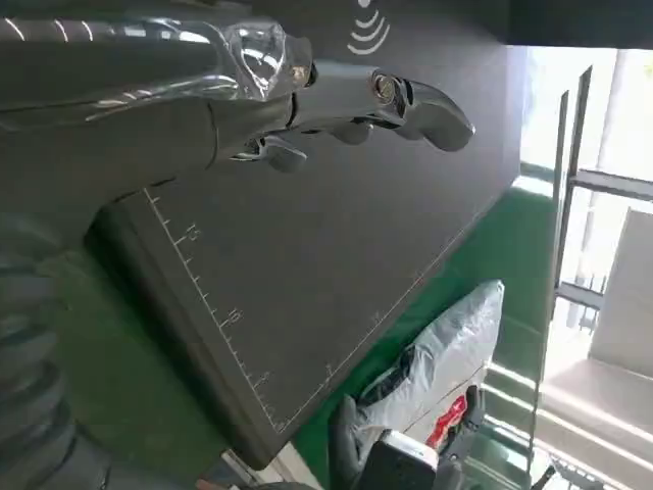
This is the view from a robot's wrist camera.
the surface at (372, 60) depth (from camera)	22.3 cm.
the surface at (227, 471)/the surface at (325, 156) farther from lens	The surface at (227, 471).
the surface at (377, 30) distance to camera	22.1 cm.
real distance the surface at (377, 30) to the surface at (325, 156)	7.0 cm.
